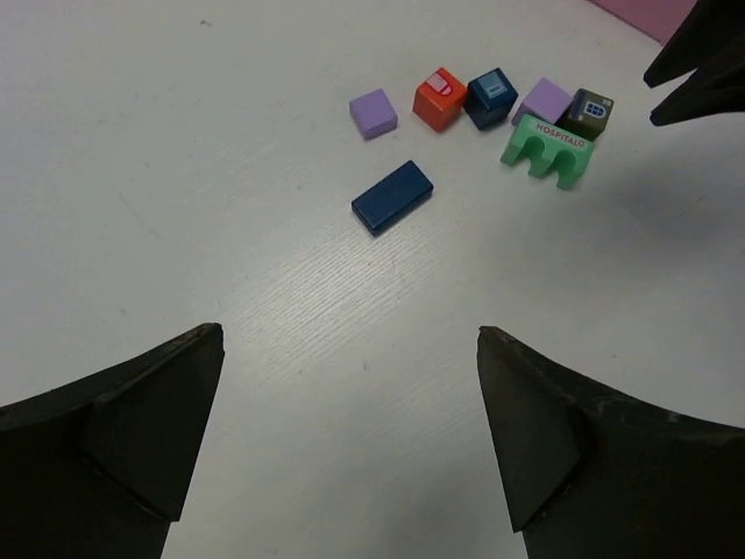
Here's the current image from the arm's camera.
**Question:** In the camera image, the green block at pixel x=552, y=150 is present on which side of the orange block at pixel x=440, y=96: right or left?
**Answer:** Right

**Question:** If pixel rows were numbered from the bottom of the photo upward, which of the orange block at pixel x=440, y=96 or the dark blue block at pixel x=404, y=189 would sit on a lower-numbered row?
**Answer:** The dark blue block

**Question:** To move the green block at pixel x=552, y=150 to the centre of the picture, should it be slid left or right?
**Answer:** Left

